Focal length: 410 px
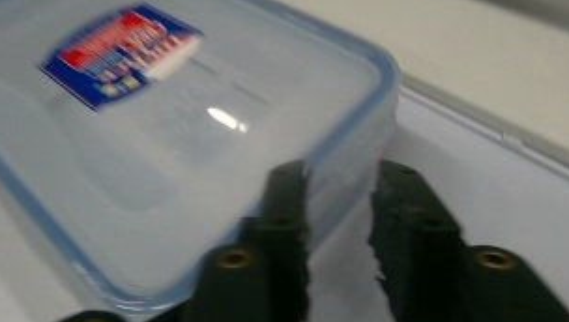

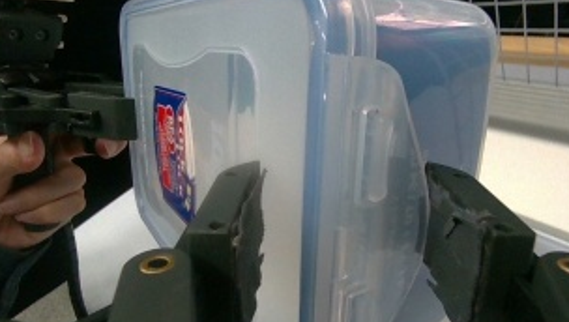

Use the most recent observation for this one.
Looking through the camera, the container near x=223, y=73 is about 139 millimetres away.
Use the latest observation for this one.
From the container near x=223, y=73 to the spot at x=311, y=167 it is 66 millimetres.
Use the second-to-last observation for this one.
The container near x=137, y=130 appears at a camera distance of 134 millimetres.
